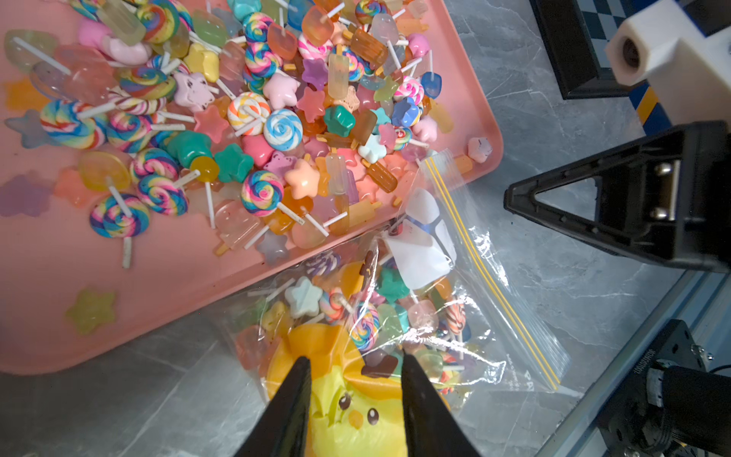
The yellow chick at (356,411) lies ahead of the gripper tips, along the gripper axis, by 0.4 inches.
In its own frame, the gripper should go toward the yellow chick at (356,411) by 0.0 inches to the left and 1.8 inches down.
